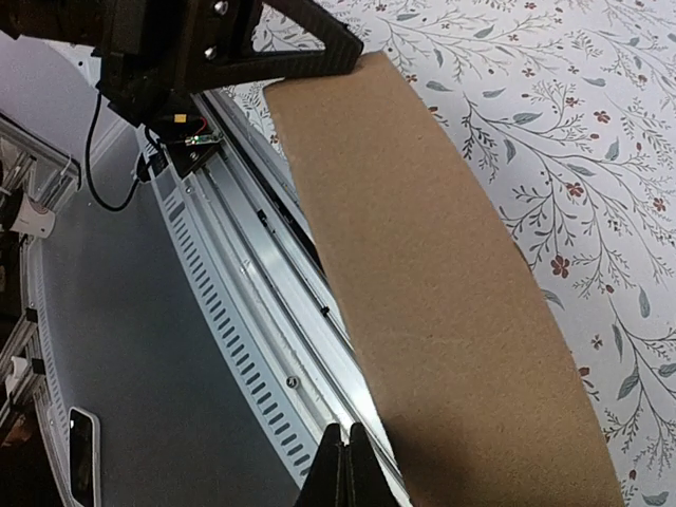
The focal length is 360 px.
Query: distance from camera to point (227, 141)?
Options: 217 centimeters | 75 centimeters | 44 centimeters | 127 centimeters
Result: 44 centimeters
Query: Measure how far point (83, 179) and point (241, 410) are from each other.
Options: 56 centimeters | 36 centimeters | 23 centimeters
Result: 56 centimeters
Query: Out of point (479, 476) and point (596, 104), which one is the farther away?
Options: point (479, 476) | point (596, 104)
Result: point (596, 104)
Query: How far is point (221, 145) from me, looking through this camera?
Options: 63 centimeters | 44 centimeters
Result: 44 centimeters
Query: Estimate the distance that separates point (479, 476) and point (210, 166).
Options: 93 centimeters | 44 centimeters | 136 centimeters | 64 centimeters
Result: 44 centimeters
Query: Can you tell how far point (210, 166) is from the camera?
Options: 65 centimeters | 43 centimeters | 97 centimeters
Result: 43 centimeters
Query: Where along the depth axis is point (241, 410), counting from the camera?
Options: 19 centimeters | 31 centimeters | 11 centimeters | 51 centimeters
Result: 31 centimeters
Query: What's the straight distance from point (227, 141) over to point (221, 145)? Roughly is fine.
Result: 1 centimeter.
